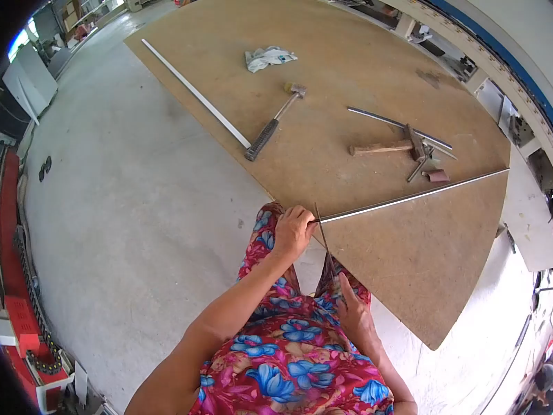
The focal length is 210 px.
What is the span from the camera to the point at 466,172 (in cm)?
51.5

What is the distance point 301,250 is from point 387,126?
46.6cm

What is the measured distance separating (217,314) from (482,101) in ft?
4.761

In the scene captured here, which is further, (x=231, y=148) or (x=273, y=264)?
(x=231, y=148)

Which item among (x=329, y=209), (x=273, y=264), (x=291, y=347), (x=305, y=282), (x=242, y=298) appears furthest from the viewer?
(x=305, y=282)

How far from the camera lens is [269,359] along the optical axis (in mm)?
220

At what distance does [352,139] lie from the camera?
552 millimetres

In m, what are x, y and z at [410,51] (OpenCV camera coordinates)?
(0.665, -0.822, 0.718)

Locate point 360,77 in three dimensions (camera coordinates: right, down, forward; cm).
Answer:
(29.6, -48.2, 63.5)

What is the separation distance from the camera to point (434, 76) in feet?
2.155

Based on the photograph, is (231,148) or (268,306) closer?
(268,306)

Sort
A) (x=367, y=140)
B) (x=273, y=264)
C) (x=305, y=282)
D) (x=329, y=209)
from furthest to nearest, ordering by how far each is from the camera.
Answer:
1. (x=305, y=282)
2. (x=367, y=140)
3. (x=329, y=209)
4. (x=273, y=264)

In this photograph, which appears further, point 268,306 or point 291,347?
point 268,306

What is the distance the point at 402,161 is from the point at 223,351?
627mm

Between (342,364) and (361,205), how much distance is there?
371 millimetres

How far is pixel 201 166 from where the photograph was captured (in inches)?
44.26

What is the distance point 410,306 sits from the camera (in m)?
0.420

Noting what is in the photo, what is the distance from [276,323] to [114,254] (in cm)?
114.0

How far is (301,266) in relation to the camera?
982 millimetres

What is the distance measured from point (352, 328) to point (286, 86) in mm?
657

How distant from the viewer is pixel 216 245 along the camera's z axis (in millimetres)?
989

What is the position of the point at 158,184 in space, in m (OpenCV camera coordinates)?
(-0.690, -0.130, 1.104)

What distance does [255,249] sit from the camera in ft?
1.788
